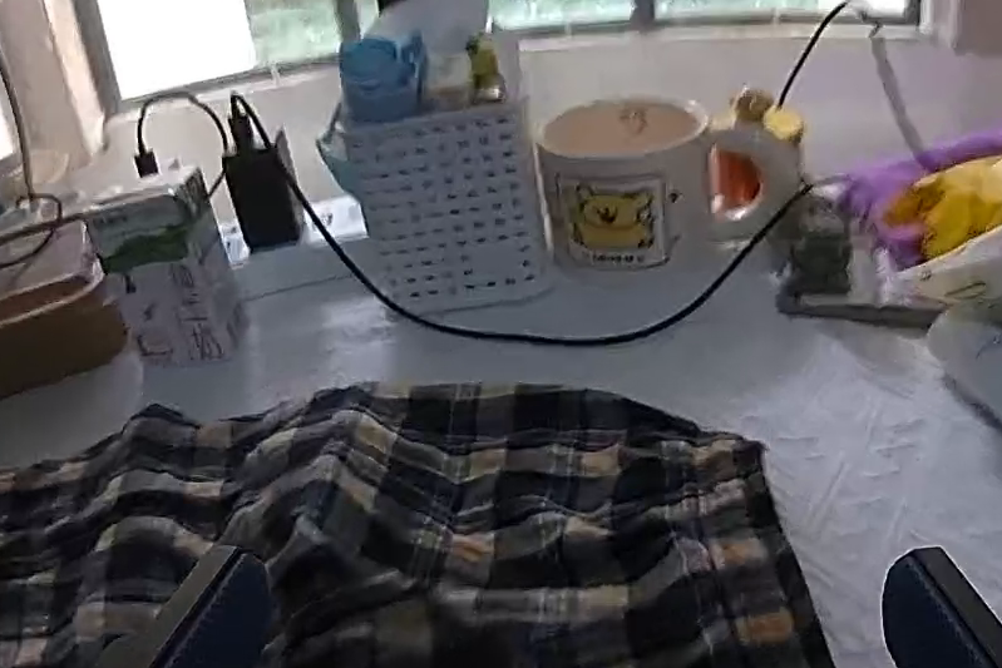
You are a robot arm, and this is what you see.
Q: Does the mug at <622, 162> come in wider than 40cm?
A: No
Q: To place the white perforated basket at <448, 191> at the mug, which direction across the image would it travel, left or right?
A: Right
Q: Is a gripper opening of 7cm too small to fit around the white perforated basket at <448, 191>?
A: Yes
